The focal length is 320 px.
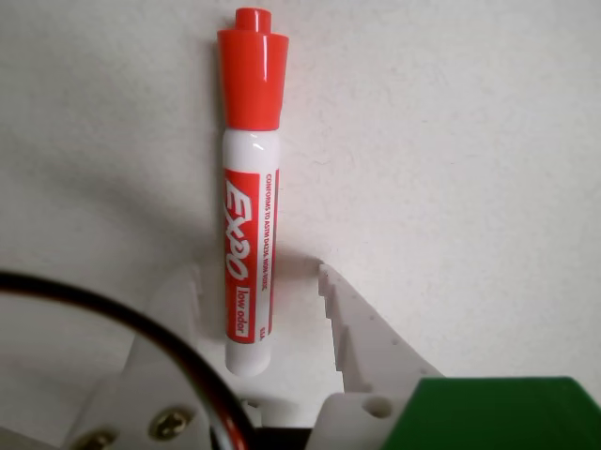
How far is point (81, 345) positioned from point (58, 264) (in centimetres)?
4.0

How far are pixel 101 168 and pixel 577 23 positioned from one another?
0.15 meters

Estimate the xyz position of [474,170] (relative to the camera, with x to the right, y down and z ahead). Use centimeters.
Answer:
(5.9, -2.0, 11.0)

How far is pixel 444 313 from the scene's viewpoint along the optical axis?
13.5 centimetres

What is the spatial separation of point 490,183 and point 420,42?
0.05 meters

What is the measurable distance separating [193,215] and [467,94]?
0.10 metres

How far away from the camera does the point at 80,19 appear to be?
8.9 cm

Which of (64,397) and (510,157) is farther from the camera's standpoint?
(64,397)

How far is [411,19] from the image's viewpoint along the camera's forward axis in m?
0.09

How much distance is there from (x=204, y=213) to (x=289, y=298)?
0.154 ft

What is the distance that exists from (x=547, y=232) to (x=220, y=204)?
0.12 meters

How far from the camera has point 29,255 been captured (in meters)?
0.12

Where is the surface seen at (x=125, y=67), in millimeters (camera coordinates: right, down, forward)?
(-50, -47, 95)

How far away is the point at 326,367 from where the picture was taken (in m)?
0.15

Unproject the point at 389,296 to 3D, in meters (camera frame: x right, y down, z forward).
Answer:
(0.036, 0.027, 0.131)

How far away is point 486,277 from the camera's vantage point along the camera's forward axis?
12.8 cm

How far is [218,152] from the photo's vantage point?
0.11 m

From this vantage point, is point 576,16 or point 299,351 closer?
point 576,16

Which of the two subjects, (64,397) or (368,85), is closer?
(368,85)

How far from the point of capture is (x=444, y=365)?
148 mm

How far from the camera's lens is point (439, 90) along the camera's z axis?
0.10 metres
